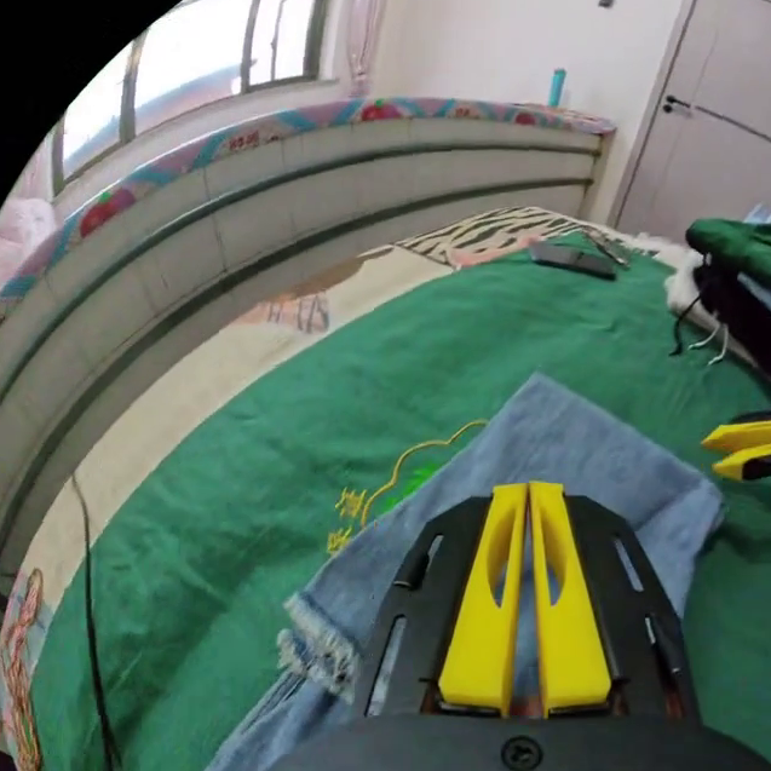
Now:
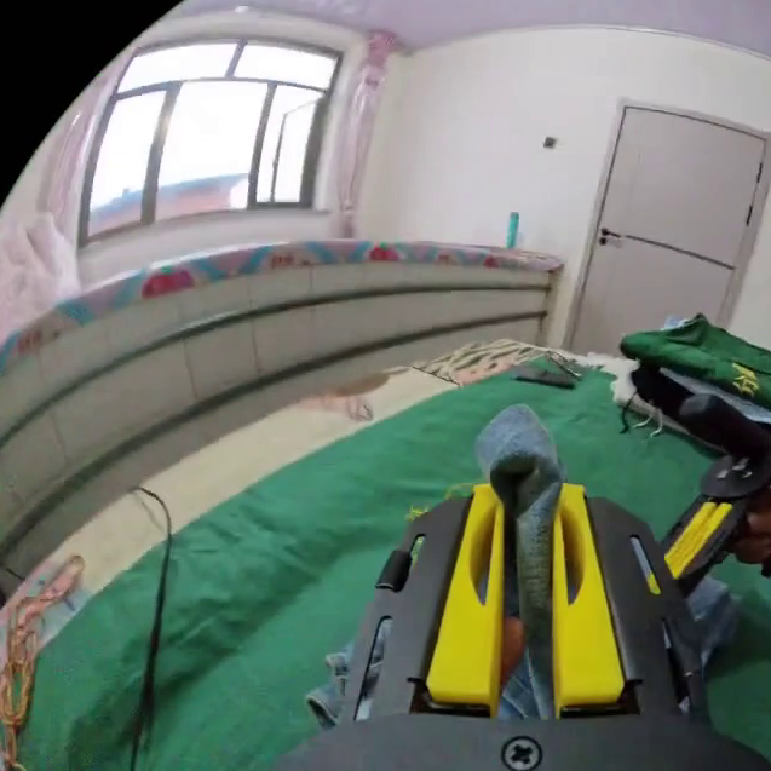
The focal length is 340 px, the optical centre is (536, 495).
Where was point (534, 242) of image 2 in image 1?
[582, 103]
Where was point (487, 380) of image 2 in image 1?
[495, 262]
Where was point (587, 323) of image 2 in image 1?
[641, 195]
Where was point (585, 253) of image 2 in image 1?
[644, 122]
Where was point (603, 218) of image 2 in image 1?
[669, 86]
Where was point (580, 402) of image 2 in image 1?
[621, 301]
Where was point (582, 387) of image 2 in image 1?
[627, 280]
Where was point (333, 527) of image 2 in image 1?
[242, 524]
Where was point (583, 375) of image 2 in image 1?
[630, 262]
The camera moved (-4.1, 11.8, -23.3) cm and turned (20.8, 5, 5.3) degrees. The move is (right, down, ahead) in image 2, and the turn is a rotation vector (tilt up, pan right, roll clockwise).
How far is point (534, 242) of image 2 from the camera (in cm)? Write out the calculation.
In image 1: (582, 103)
Lens distortion: too large to triangulate
Depth by eye ≈ 270.2 cm
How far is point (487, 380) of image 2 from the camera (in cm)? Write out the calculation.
In image 1: (495, 262)
Lens distortion: too large to triangulate
Depth by eye ≈ 101.6 cm
